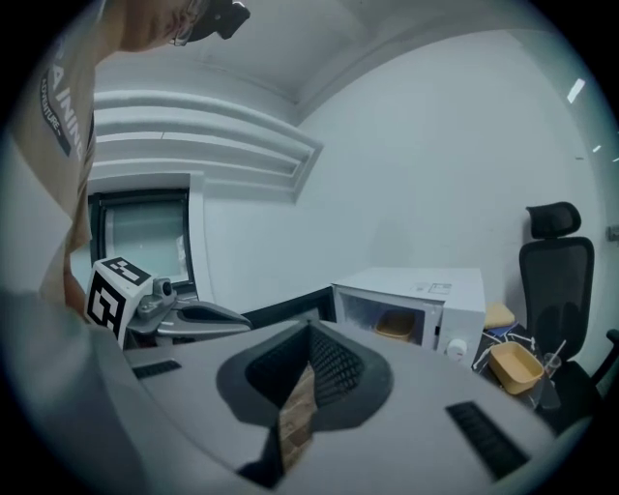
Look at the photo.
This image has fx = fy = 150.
Determine the distance from the microwave at (x=427, y=284) to point (x=353, y=146). Use cm. Leave out the unit.
108.6

How distant is point (x=256, y=243) from point (x=362, y=264)? Use cm. Leave out the unit.
87.5

